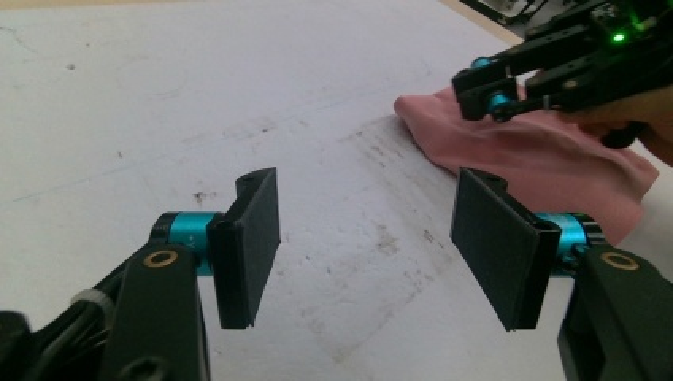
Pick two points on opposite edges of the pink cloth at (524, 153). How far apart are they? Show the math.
Actual size ≈ 20.0 cm
Opposite edges: (403, 97), (642, 208)
Size in pixels = sqrt((642 - 403)^2 + (208 - 97)^2) = 264 px
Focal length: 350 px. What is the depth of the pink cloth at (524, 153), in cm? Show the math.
Distance from the camera = focal length * actual size / size in pixels = 350 * 20.0 / 264 = 26.5 cm
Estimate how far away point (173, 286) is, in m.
0.06
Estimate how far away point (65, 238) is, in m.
0.17
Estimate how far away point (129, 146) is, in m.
0.22
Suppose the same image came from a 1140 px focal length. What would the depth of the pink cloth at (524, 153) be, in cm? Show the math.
Distance from the camera = focal length * actual size / size in pixels = 1140 * 20.0 / 264 = 86.4 cm
